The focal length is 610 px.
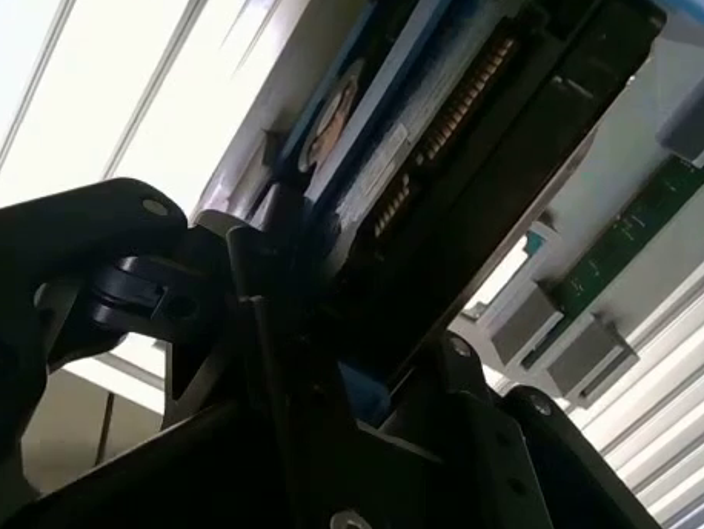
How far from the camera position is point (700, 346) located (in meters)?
0.314

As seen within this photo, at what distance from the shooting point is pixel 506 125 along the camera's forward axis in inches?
4.01

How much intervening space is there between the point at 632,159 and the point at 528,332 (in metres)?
0.082

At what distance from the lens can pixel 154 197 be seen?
0.360 feet

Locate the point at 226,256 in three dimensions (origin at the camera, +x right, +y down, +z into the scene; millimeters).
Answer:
(-24, -2, 115)

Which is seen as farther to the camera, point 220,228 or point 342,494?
point 220,228

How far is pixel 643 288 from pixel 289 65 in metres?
0.183

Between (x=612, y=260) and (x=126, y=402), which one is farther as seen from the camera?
(x=126, y=402)

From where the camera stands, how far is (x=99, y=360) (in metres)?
0.288

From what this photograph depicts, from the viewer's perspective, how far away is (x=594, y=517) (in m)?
0.097

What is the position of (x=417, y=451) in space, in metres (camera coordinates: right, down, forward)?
(0.010, 0.028, 0.092)

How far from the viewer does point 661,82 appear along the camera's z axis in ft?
0.789

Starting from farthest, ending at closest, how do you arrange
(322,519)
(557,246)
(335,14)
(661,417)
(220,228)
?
(661,417)
(557,246)
(335,14)
(220,228)
(322,519)

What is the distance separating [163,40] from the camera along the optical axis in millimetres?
222

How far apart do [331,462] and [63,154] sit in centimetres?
21.4

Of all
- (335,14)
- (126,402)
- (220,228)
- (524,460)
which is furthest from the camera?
(126,402)

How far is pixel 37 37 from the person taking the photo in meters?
0.217

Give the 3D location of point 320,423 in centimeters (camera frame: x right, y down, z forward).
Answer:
(-0.4, 2.0, 7.8)

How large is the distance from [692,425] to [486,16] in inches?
12.28

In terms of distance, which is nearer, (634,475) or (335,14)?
(335,14)

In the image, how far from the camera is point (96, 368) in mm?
289

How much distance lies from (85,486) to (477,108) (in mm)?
82

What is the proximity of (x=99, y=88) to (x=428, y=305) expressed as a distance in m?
0.177
